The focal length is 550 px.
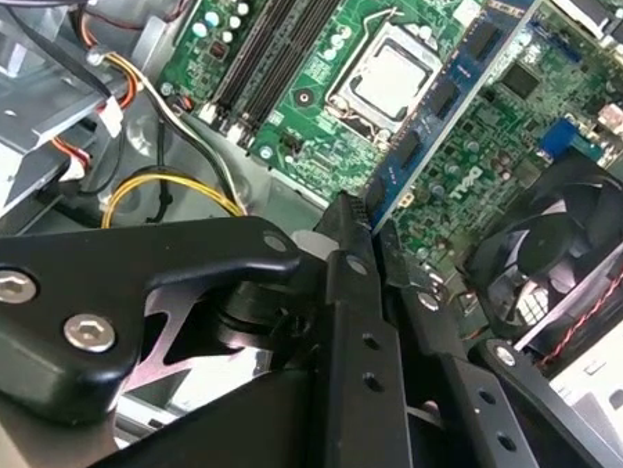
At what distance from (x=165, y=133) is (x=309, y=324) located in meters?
0.29

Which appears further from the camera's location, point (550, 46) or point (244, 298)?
point (550, 46)

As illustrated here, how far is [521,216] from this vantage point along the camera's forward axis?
12.54 inches

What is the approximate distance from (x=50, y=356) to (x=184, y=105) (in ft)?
0.95

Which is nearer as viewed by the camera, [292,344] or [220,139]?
[292,344]

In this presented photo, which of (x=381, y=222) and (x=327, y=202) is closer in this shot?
(x=381, y=222)

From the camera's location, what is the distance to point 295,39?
32.6 cm

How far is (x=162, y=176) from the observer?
1.106 feet

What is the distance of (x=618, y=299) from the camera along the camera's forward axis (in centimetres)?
23.6

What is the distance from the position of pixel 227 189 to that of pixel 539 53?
8.25 inches

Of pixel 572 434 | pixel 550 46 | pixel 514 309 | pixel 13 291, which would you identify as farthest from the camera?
pixel 550 46

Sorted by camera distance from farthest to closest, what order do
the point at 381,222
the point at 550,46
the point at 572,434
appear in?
the point at 550,46 > the point at 381,222 > the point at 572,434

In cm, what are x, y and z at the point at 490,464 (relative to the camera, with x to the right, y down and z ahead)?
(2.6, 3.3, 7.6)

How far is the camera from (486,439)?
0.08 m

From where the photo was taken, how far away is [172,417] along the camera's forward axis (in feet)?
0.88

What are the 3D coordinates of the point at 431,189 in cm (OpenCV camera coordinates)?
(7.9, -3.0, 36.5)

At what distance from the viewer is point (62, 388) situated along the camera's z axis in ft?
0.22

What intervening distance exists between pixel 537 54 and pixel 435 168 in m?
0.09

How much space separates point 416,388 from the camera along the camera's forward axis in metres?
0.10

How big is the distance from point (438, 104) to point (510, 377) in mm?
82

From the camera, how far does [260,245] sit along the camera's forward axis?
11.5cm

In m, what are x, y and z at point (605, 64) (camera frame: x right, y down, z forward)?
(0.150, -0.086, 0.281)

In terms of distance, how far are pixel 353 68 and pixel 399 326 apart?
0.810 ft
